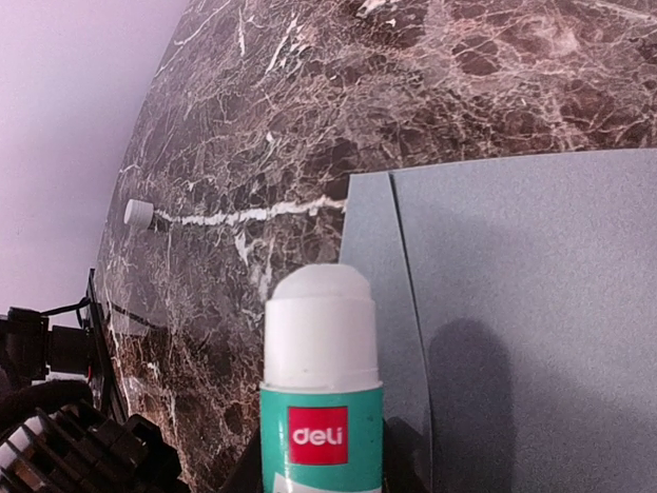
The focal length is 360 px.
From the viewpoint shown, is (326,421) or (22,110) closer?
(326,421)

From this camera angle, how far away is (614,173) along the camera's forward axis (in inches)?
2.54

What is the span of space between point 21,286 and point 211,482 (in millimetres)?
572

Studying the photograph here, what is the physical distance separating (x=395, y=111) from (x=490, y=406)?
9.6cm

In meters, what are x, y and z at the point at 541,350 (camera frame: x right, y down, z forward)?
(0.049, 0.024, 0.071)

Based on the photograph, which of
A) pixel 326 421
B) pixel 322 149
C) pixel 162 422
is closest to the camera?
pixel 326 421

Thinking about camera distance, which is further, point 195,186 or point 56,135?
point 56,135

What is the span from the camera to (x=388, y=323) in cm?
10.3

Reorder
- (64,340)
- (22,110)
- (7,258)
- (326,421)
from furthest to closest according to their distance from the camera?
(7,258), (22,110), (64,340), (326,421)

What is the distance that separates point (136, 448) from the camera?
0.063 meters

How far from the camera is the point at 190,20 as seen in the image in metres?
0.415

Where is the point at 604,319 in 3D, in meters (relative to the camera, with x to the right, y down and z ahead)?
(0.060, 0.016, 0.062)

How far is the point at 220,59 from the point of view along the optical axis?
26.1 centimetres

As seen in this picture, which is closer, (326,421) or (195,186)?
(326,421)

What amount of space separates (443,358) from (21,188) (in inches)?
25.35

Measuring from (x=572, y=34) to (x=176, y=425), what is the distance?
0.878 ft

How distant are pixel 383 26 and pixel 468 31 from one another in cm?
4.3

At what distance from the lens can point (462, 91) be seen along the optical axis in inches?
3.89

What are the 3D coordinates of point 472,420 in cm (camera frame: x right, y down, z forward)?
(3.6, 4.4, 7.8)

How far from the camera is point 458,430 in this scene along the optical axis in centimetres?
8.0

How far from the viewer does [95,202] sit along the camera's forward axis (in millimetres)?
515

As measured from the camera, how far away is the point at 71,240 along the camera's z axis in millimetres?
510

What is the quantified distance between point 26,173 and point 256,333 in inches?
22.03
